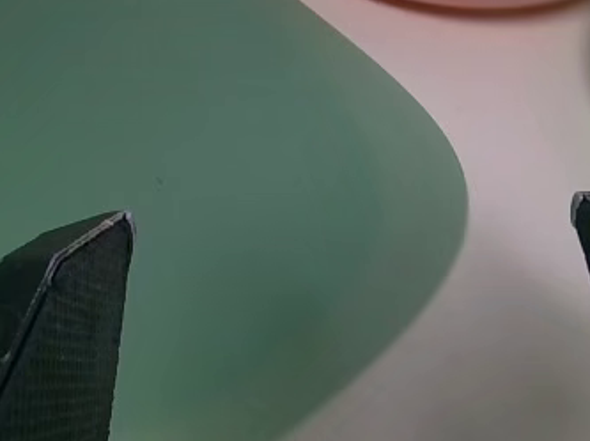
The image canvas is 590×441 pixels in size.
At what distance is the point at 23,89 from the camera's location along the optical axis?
0.223 metres

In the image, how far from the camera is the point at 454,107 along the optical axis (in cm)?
24.1

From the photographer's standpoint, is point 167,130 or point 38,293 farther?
point 167,130

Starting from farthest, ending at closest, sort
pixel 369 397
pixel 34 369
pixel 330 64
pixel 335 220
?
pixel 330 64 → pixel 335 220 → pixel 369 397 → pixel 34 369

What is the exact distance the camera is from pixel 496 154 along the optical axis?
8.98 inches

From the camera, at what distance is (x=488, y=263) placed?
0.201 m

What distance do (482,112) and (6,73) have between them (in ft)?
0.527

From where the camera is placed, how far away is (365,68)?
24.7 centimetres

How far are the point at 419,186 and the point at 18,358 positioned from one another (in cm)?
16.5

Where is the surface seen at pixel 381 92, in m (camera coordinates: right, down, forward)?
(0.030, -0.044, 0.240)

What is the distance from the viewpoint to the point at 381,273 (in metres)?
0.194

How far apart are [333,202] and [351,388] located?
0.057m

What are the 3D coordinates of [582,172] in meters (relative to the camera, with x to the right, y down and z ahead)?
(0.093, -0.016, 0.226)

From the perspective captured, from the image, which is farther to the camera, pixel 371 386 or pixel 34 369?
pixel 371 386

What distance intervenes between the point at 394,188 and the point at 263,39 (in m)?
0.079

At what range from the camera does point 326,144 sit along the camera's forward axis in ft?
0.727

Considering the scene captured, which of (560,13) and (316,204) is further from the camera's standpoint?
(560,13)

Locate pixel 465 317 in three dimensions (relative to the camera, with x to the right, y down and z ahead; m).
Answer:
(0.045, 0.026, 0.189)

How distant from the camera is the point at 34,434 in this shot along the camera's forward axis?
67 millimetres

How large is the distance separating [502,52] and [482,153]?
57 millimetres

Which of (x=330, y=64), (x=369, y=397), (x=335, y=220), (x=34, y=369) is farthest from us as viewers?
(x=330, y=64)

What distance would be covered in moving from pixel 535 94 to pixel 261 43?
0.327 feet

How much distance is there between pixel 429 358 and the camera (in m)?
0.181
